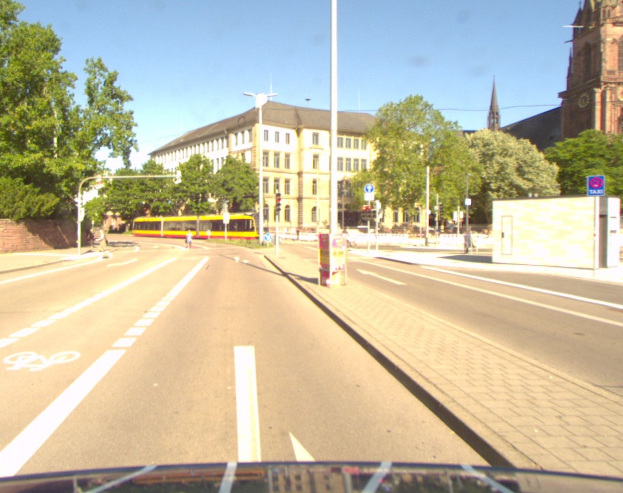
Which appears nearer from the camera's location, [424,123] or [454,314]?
[454,314]

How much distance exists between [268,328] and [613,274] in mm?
15980

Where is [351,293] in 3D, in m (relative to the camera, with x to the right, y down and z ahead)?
(0.79, 1.07, 10.94)

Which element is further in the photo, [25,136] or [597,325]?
[25,136]

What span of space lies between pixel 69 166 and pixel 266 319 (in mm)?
27217

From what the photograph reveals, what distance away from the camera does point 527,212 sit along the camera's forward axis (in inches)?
820

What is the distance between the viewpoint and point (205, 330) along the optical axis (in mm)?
7477

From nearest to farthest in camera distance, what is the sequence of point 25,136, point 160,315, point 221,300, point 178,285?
1. point 160,315
2. point 221,300
3. point 178,285
4. point 25,136

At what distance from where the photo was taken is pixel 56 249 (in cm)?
3279

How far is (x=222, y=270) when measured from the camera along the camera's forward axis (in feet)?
59.0

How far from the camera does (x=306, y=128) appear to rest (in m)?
80.1

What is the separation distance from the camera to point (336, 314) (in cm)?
833

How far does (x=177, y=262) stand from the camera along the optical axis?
2258 centimetres

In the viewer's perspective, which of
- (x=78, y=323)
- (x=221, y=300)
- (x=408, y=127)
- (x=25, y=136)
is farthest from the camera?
(x=408, y=127)

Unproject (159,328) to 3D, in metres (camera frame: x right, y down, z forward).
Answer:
(-2.68, 1.42, 7.55)

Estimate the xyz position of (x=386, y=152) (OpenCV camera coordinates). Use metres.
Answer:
(10.24, -13.92, 69.74)

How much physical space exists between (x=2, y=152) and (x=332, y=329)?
104 feet

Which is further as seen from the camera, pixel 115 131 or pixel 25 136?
pixel 115 131

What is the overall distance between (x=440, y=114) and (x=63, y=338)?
6773cm

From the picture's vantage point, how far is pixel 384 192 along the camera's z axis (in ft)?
225

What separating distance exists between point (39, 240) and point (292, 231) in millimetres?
39695

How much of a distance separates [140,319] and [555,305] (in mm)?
9121

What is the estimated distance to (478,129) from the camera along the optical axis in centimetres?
7421
